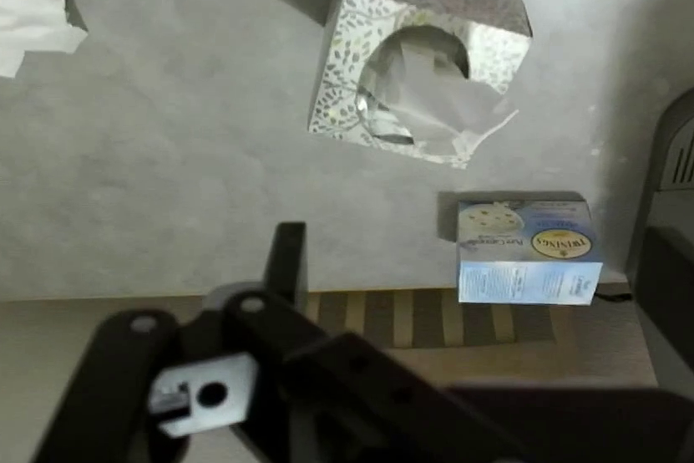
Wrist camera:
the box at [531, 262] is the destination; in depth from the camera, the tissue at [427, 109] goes farther
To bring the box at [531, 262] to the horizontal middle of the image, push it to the left.
